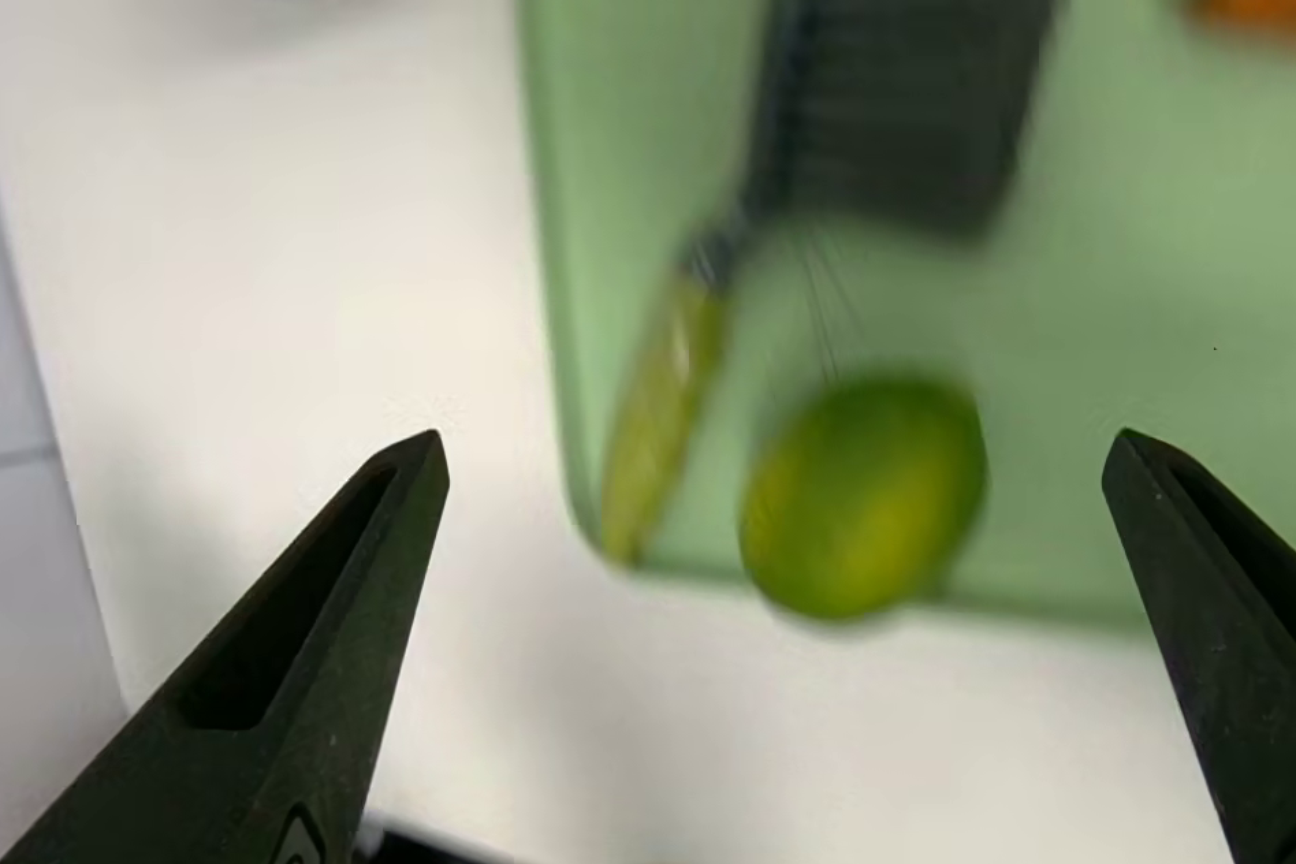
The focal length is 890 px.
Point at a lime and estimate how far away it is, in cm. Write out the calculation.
Location: (868, 483)
Opposite edges: (823, 618), (903, 377)
Size in pixels = sqrt((903 - 823)**2 + (618 - 377)**2) = 254 px
Physical size ~ 7.0 cm
Distance from the camera = focal length * physical size / size in pixels = 890 * 7.0 / 254 = 24.5 cm
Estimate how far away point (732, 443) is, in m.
0.319
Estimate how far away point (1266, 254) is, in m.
0.227
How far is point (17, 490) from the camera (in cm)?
55.2
